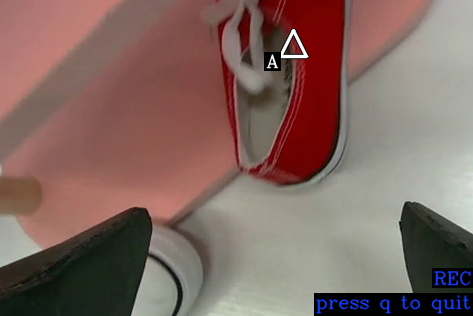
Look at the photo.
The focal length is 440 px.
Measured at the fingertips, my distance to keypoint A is 100 mm.
